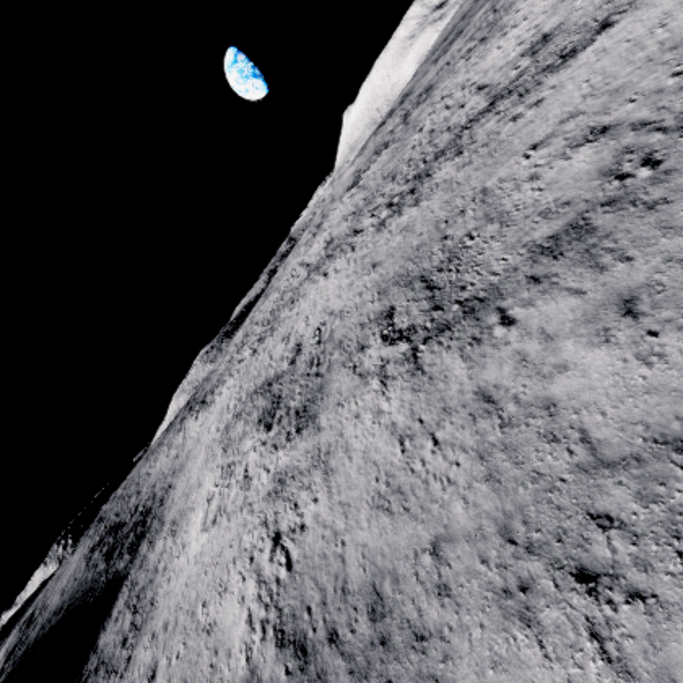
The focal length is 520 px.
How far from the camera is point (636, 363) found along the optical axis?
33.3 feet

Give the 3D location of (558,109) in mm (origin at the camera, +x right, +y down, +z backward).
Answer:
(8860, -9359, -20564)

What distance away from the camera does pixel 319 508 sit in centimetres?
1854

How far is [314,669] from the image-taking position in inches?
527

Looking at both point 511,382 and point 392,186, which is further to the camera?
point 392,186

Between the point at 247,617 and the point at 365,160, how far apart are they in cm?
6225

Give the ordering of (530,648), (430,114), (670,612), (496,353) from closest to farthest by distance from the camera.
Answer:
(670,612)
(530,648)
(496,353)
(430,114)

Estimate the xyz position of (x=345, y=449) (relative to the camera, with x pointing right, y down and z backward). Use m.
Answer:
(0.25, 4.10, -19.57)

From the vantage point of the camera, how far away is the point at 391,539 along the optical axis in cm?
1383

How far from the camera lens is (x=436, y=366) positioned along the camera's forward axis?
56.5 feet

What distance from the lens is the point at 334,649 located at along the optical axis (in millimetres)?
13167

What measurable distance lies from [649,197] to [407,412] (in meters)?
9.45

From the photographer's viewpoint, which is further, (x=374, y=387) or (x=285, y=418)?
(x=285, y=418)

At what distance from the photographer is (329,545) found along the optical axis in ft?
53.9

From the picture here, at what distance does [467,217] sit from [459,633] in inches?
678

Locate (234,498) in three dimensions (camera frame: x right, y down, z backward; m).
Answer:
(-5.61, 8.59, -28.89)

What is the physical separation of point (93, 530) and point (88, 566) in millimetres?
20321

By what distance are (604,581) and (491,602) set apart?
2.50 metres

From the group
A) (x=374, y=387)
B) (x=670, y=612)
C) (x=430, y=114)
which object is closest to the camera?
(x=670, y=612)

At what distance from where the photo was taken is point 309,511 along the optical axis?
751 inches

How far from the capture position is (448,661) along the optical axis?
9.92 meters

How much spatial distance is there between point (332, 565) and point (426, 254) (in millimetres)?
14576

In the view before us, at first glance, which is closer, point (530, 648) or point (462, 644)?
point (530, 648)
